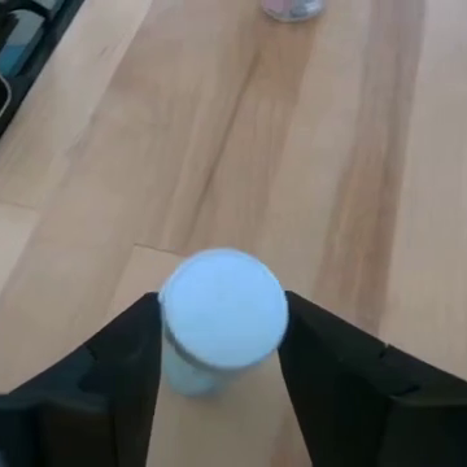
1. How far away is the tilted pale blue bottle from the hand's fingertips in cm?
2.5 centimeters
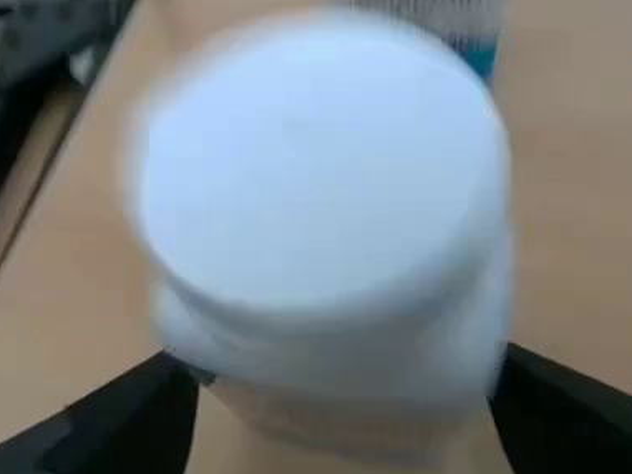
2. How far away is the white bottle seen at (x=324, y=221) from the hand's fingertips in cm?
5.7 centimeters
